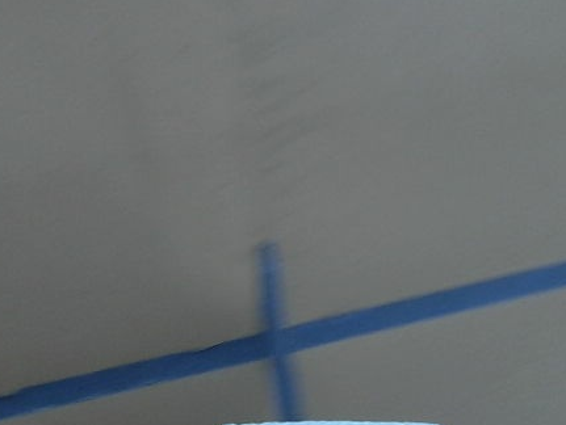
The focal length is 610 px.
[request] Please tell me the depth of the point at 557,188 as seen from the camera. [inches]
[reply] 9.3 in.
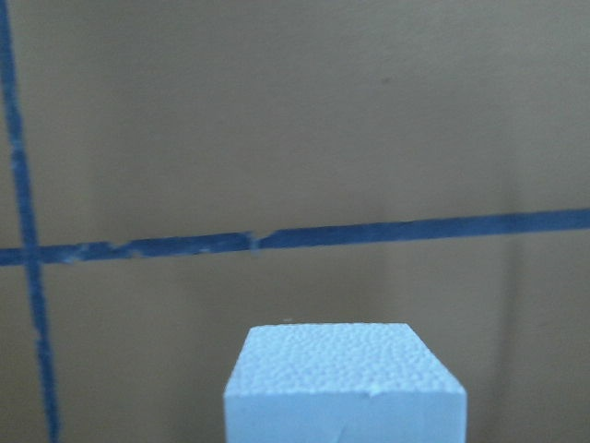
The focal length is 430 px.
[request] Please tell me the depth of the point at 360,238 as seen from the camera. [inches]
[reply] 8.4 in.
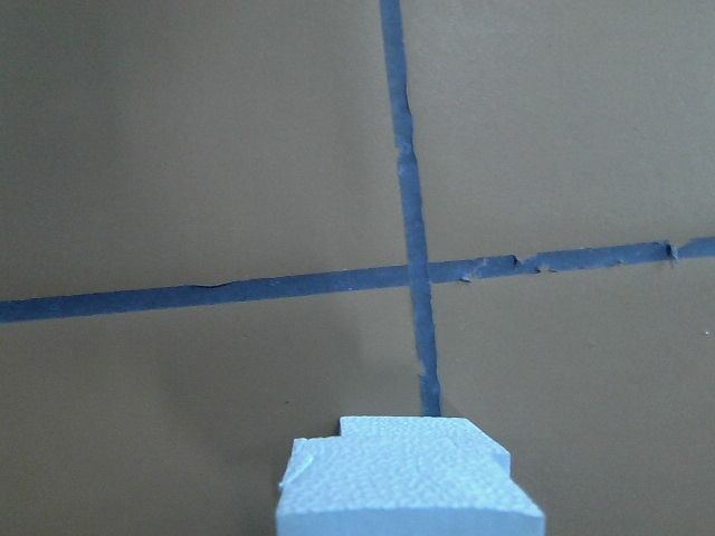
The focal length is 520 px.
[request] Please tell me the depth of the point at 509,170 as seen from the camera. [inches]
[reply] 9.9 in.
